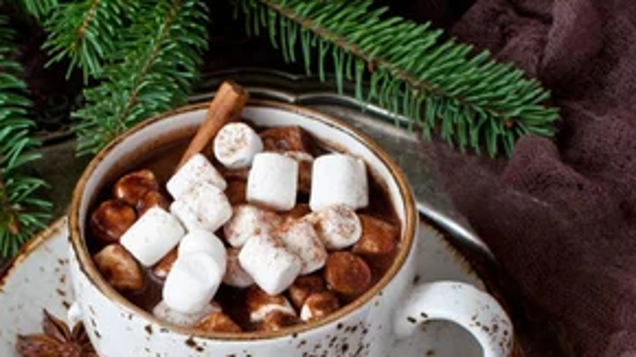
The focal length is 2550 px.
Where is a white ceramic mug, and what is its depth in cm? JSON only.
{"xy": [299, 351], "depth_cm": 74.7}
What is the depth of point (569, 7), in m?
0.84
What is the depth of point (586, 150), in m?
0.84
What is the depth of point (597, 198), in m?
0.82
